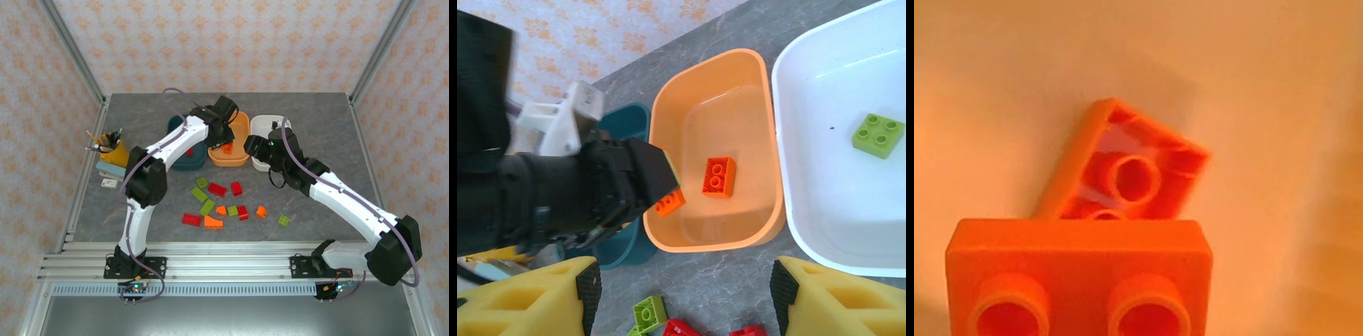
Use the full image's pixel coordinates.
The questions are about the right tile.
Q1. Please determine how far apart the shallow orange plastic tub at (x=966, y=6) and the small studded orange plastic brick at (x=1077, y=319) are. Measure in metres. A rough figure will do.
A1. Close to 0.12 metres.

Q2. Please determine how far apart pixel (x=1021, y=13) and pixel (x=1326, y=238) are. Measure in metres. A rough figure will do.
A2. Close to 0.12 metres.

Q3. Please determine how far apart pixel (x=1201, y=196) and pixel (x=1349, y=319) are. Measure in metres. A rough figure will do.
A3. Close to 0.06 metres.

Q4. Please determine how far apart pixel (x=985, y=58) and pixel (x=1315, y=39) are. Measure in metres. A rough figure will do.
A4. Close to 0.10 metres.

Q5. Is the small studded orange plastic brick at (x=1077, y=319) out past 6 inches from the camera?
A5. no

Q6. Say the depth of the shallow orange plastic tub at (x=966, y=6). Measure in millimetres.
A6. 166 millimetres from the camera.

